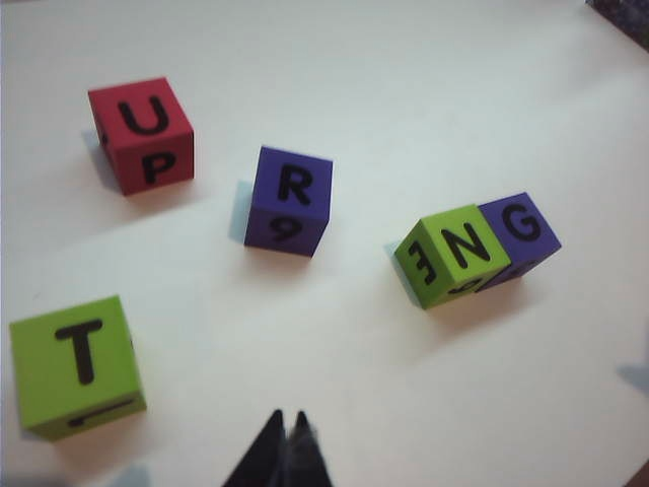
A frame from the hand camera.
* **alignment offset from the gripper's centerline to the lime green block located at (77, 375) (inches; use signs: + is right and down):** -4.4, 3.2
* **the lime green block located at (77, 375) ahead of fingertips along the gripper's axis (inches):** 3.7
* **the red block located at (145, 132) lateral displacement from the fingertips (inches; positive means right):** -4.4
